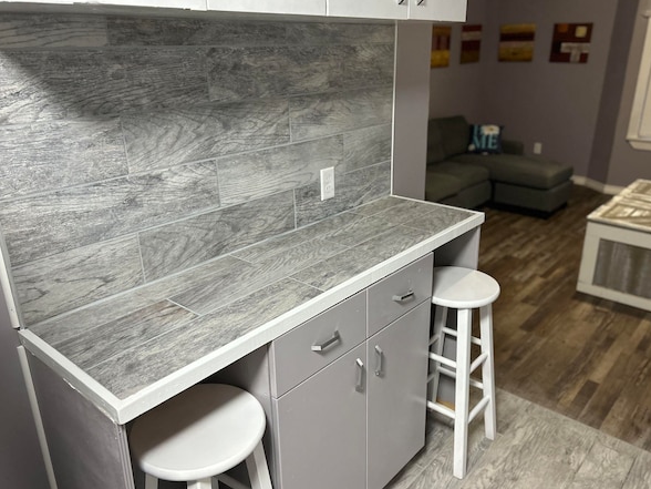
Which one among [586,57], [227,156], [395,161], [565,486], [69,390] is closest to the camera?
[69,390]

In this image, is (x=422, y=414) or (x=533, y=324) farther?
(x=533, y=324)

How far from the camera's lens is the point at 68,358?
1180 millimetres

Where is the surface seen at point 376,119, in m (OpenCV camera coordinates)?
(0.22, -0.53, 2.22)

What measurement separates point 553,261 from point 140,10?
147 inches

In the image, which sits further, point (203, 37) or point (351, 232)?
point (351, 232)

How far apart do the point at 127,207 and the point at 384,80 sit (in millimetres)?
1236

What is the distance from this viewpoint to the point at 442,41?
5523 millimetres

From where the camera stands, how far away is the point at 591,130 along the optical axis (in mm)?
5900

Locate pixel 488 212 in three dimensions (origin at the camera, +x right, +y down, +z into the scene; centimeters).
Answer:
(169, -33, 545)

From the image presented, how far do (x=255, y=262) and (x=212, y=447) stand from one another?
60 centimetres

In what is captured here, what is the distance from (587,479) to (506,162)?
382 centimetres

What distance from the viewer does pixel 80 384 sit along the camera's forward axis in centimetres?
110

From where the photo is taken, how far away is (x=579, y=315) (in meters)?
3.30

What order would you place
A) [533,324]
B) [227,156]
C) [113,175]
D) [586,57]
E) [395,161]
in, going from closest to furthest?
[113,175] → [227,156] → [395,161] → [533,324] → [586,57]

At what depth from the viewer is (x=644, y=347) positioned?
294cm

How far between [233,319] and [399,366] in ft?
2.43

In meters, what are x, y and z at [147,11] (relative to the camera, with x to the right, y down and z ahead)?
(-0.42, -0.55, 1.26)

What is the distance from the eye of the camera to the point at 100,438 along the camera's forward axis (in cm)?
114

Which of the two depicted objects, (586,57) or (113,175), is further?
(586,57)

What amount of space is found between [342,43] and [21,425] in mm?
1589

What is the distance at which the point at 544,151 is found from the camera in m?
6.34

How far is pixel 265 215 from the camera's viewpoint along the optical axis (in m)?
1.84
